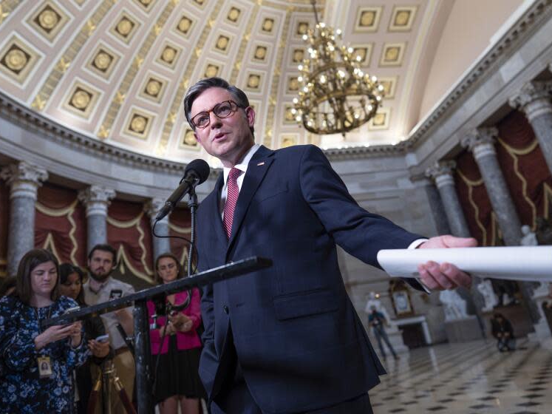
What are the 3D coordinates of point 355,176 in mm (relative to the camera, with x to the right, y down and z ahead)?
(3144, -1221, 18018)

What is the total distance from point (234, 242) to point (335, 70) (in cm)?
1047

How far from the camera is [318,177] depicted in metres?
1.54

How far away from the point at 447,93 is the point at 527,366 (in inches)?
399

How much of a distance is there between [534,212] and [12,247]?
45.5ft

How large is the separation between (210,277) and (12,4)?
1337cm

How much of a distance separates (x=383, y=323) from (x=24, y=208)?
11184 mm

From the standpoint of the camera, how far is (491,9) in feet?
44.1

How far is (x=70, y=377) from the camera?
3248 millimetres

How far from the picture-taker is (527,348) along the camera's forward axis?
10264mm

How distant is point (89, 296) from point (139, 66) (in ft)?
40.7

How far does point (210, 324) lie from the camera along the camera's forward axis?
180 centimetres

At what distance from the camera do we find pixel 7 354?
116 inches

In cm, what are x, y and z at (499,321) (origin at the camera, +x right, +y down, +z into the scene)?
(516, 264, 1055)

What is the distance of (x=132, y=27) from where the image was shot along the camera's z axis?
47.6 ft

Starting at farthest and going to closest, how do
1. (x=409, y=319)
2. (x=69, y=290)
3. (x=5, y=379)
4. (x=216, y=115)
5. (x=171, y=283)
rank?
(x=409, y=319)
(x=69, y=290)
(x=5, y=379)
(x=216, y=115)
(x=171, y=283)

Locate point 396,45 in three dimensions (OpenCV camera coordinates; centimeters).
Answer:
(464, -622, 1748)

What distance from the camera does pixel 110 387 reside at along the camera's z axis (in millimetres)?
3621

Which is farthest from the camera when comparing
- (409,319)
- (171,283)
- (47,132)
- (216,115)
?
(409,319)

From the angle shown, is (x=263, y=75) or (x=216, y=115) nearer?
(x=216, y=115)

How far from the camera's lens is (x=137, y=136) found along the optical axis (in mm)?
15677

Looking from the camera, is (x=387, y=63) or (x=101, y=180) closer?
(x=101, y=180)
